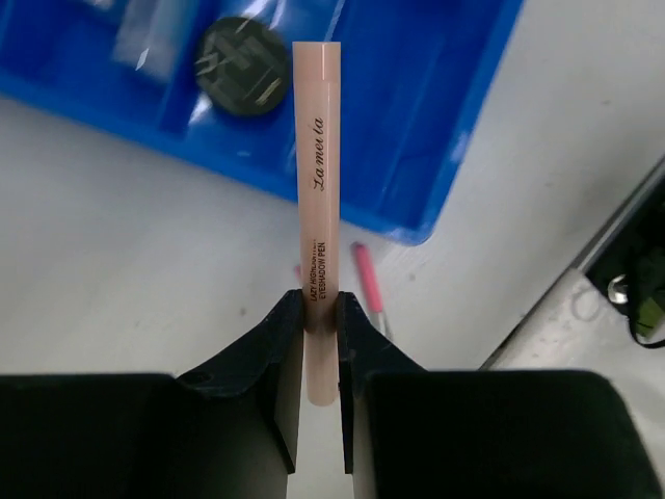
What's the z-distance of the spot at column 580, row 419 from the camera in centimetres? 3.1 cm
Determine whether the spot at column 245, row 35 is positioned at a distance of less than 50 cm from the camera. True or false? true
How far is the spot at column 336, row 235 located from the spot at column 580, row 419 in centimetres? 10.6 cm
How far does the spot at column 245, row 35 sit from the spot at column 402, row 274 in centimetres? 21.2 cm
